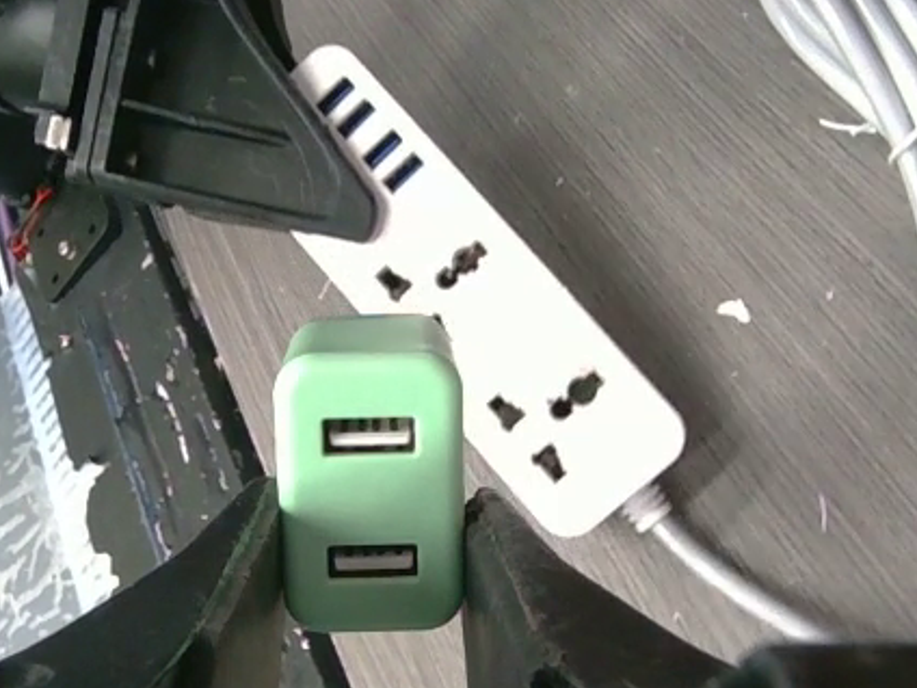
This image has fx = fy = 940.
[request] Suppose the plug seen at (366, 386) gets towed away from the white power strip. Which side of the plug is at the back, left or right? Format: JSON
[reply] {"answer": "right"}
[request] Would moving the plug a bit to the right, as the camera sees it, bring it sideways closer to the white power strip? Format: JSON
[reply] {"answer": "yes"}
